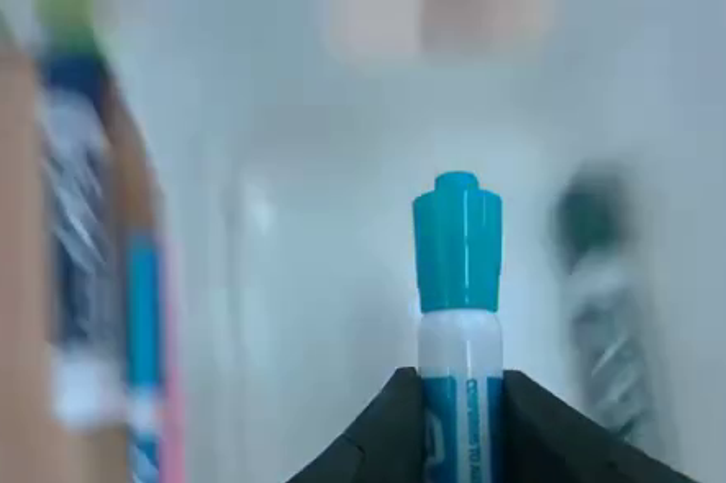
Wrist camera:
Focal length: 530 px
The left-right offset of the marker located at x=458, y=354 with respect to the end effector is 0.2 centimeters to the left.
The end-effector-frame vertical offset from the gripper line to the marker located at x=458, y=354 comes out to 1.5 centimeters up.
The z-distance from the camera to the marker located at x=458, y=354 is 9.1 centimeters.
